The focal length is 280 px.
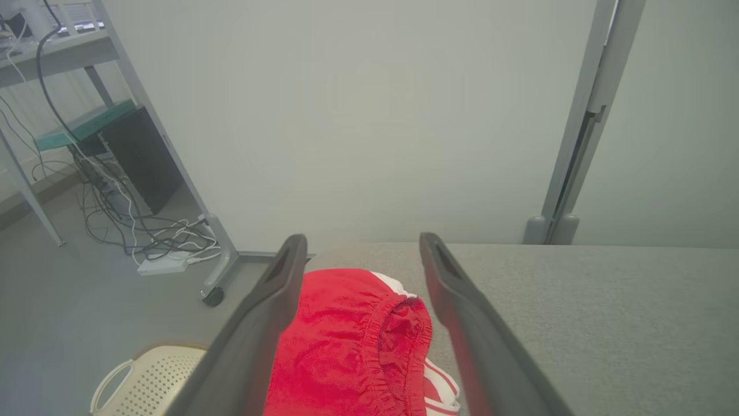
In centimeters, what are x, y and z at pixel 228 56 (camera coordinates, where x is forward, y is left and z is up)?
(59.2, 30.3, 35.4)

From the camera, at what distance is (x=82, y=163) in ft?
4.017

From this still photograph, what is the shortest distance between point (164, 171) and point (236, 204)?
3.521 ft

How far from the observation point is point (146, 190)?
1404 millimetres

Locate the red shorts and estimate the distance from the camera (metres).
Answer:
[346,340], 0.271 metres

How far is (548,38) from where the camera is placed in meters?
0.478

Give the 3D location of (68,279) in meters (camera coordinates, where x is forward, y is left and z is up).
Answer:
(1.142, 1.288, -0.244)

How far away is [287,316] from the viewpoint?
0.278 ft

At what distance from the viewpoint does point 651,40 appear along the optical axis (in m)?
0.453

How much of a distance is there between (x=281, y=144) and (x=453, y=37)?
444mm

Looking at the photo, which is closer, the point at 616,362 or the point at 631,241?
the point at 616,362

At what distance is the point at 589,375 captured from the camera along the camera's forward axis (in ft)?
0.915

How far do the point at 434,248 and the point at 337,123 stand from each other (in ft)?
1.986

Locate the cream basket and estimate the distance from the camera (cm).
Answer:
(155,375), 66.5 cm

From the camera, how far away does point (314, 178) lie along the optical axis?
74.6 centimetres

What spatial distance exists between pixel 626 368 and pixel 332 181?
0.642 meters

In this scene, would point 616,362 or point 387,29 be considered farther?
point 387,29

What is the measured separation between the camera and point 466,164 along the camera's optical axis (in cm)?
64.6

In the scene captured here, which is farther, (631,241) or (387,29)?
(631,241)
